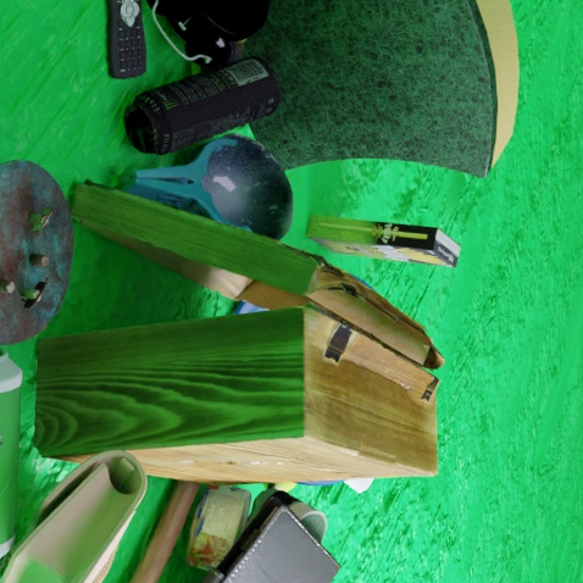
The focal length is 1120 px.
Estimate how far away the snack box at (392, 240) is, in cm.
122.2
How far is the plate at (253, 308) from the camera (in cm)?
114.6
